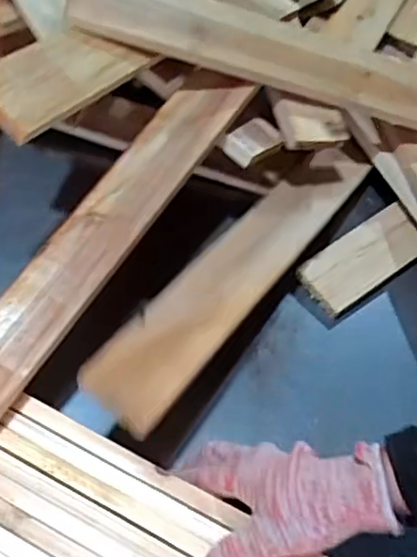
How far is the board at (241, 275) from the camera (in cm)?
55.9
